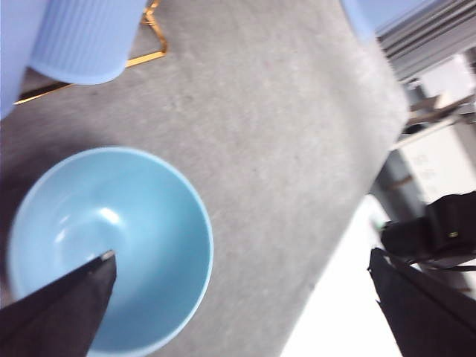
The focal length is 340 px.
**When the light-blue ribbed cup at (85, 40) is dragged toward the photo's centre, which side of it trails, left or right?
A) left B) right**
A) left

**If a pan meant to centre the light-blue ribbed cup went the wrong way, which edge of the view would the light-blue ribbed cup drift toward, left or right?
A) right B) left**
B) left

